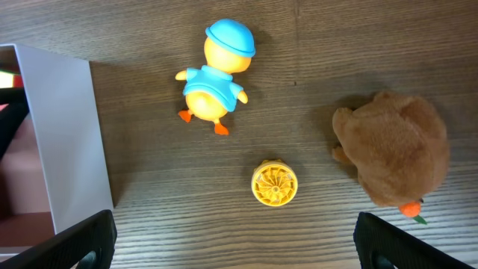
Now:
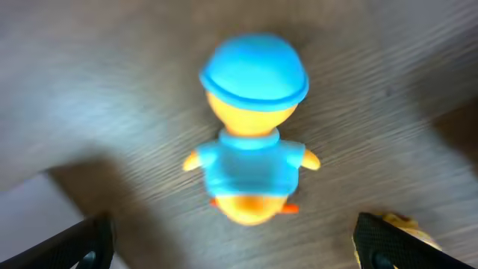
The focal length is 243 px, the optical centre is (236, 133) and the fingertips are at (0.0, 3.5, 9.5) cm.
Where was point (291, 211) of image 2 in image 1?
[223, 132]
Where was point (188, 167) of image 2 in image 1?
[178, 77]
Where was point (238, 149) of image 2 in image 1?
[209, 73]
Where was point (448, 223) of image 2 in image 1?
[310, 177]
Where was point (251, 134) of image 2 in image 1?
[219, 67]
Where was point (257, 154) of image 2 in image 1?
[218, 80]
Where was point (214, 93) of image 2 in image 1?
[210, 37]
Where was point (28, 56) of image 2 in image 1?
out of view
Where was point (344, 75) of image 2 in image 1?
[276, 66]
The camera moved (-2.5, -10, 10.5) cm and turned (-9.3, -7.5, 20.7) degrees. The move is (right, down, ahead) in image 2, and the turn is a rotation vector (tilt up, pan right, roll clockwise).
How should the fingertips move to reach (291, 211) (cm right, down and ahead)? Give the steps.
Same point in image 1: (223, 132)
Lens distortion: small
Corrected for the turn = (223, 132) rotated by (9.3, 7.5, -20.7) degrees = (248, 92)
Disparity in y = 92 - 211 = -119 px
Pixels from centre = 92 - 133 = -41 px
Depth = (focal length × move down - pixels from centre × move ahead) / disparity = (243 × (-10) - (-41) × 10.5) / (-119) = (-2430 - (-430.5)) / (-119) = -1999.5 / (-119) = 16.8 cm
Right of the camera = (x - centre x) × depth / focal length = (291 - 236) × 16.8 / 243 = 3.8 cm
Down from the camera = (y - centre y) × depth / focal length = (211 - 133) × 16.8 / 243 = 5.4 cm
From the fingertips = (right, down, depth) - fingertips = (3.8, 5.4, 16.8) - (0.0, 3.5, 9.5) = (3.8, 1.9, 7.3) cm
Between the fingers? no
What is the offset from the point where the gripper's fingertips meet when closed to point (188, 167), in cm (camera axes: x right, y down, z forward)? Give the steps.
Same point in image 1: (178, 77)
Lens distortion: small
Corrected for the turn = (178, 77) rotated by (9.3, 7.5, -20.7) degrees = (185, 56)
Disparity in y = 56 - 167 = -111 px
Pixels from centre = 56 - 133 = -77 px
Depth = (focal length × move down - pixels from centre × move ahead) / disparity = (243 × (-10) - (-77) × 10.5) / (-111) = (-2430 - (-808.5)) / (-111) = -1621.5 / (-111) = 14.6 cm
Right of the camera = (x - centre x) × depth / focal length = (188 - 236) × 14.6 / 243 = -2.9 cm
Down from the camera = (y - centre y) × depth / focal length = (167 - 133) × 14.6 / 243 = 2.0 cm
From the fingertips = (right, down, depth) - fingertips = (-2.9, 2.0, 14.6) - (0.0, 3.5, 9.5) = (-2.9, -1.5, 5.1) cm
Between the fingers? no
